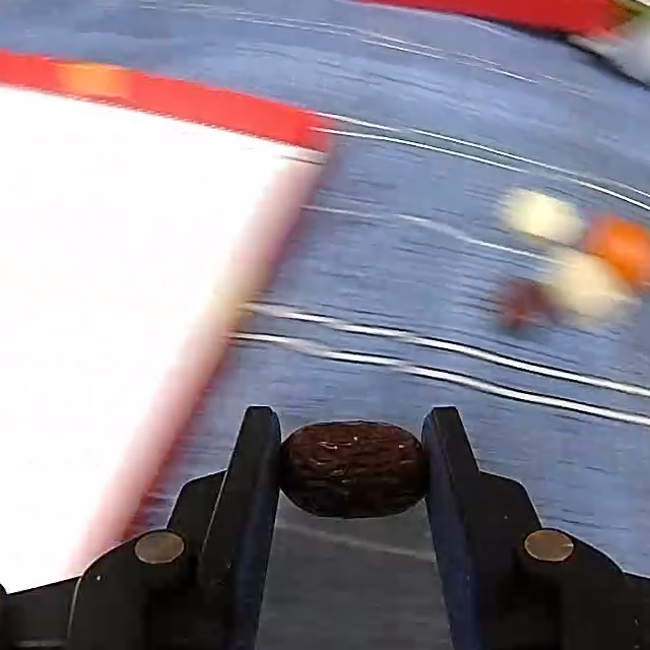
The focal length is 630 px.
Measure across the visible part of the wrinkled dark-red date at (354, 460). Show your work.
Actual span ≈ 1.9 cm
Edges: (354, 420), (354, 518)
Span in pixels = 518 − 420 = 98 px
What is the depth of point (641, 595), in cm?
6.5
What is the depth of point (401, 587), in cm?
16.2
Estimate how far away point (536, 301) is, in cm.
24.3
